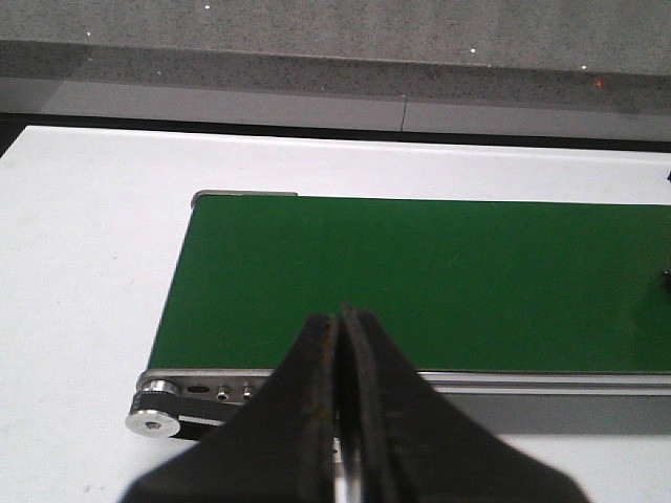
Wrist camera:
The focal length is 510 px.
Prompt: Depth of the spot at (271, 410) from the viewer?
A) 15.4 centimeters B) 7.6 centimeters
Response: B

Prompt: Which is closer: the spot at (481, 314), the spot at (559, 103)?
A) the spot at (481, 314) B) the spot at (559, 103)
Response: A

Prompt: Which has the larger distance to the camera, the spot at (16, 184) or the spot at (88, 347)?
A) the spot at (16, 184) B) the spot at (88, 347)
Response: A

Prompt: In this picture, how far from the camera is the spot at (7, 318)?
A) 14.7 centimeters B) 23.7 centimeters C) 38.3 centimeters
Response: C

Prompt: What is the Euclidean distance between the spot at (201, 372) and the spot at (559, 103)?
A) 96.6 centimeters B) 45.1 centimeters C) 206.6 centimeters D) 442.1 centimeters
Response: B

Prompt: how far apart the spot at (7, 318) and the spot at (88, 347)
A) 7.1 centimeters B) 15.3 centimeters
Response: A

